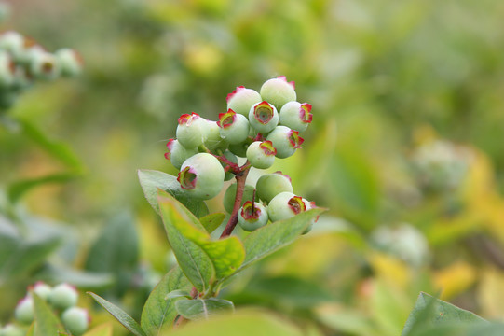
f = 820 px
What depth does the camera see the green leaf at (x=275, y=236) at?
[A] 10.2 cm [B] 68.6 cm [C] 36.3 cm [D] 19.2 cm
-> D
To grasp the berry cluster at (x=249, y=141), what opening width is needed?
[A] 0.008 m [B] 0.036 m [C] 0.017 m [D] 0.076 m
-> B
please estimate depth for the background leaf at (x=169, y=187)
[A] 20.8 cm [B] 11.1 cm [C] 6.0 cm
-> A
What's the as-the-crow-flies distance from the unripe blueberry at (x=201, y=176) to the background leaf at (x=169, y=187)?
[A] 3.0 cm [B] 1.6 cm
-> B
